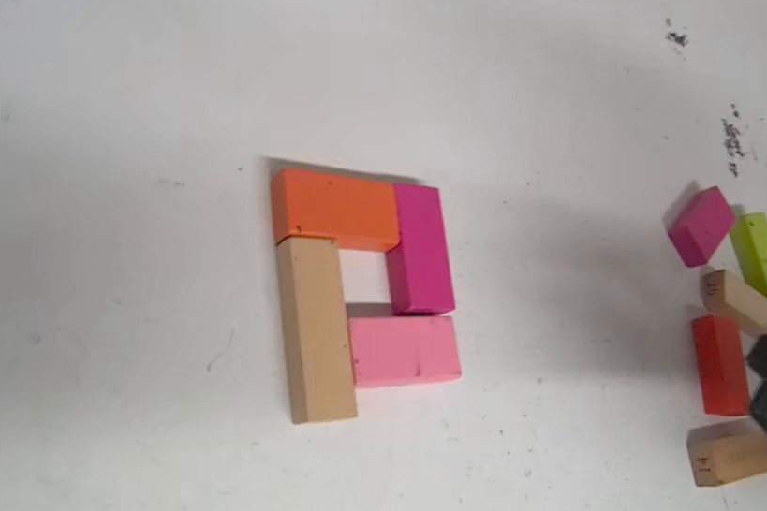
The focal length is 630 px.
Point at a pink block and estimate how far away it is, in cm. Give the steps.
Pixel: (420, 284)
Opposite edges: (409, 185), (424, 314)
Apparent size = sqrt((424 - 409)**2 + (314 - 185)**2) = 130 px
True size ~ 6.1 cm
Distance = focal length * true size / apparent size = 630 * 6.1 / 130 = 29.6 cm
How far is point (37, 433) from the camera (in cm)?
22.2
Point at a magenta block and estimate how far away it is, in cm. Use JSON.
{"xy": [708, 217], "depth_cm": 44.2}
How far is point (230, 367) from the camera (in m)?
0.262
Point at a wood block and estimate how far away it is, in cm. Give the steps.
Pixel: (315, 314)
Opposite edges: (306, 236), (325, 421)
Apparent size = sqrt((325 - 306)**2 + (421 - 236)**2) = 186 px
True size ~ 7.5 cm
Distance = focal length * true size / apparent size = 630 * 7.5 / 186 = 25.4 cm
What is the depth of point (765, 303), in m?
0.452
